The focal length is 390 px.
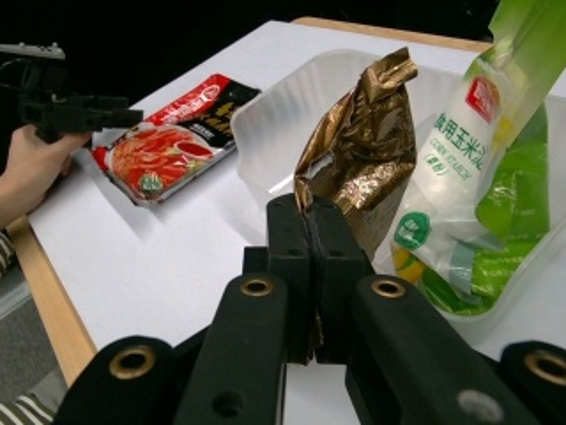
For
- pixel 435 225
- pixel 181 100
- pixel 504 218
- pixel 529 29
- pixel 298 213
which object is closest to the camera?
pixel 298 213

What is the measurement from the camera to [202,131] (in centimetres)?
43.2

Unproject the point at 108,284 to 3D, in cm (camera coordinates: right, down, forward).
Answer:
(-16.1, 6.6, 34.7)

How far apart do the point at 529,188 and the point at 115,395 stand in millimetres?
211

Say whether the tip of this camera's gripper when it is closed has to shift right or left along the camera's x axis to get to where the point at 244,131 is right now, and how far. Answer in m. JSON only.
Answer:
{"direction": "left", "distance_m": 0.036}

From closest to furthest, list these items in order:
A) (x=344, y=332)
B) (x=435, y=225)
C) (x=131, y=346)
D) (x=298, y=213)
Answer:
(x=131, y=346), (x=344, y=332), (x=298, y=213), (x=435, y=225)

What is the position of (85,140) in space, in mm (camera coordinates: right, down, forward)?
(-243, -88, 462)

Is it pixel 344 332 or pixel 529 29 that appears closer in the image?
pixel 344 332

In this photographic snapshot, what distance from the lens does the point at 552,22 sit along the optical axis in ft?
0.46

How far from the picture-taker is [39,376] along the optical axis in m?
1.08

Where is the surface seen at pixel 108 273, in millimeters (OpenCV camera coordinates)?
(-165, 58, 356)

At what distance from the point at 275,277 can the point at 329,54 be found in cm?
31.0

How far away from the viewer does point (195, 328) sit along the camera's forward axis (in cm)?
29.4

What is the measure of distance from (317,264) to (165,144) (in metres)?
0.37

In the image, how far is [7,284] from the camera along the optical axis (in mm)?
1349

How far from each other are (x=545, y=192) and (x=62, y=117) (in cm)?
45.8

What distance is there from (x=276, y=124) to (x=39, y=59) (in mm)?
286

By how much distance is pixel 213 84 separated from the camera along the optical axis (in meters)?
0.50

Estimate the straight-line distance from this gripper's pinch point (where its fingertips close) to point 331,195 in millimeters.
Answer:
21

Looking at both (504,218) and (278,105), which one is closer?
(504,218)

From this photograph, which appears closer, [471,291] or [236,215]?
[471,291]

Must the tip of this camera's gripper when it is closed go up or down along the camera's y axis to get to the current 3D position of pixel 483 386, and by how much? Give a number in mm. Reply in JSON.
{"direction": "down", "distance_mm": 16}

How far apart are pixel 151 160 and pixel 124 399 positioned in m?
0.38

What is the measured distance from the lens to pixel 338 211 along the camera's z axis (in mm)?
103

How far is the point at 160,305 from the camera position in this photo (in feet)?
1.04

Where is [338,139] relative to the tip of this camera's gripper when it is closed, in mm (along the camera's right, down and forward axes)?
(13, -29, 5)

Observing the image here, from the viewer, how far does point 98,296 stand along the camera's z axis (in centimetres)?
34.1
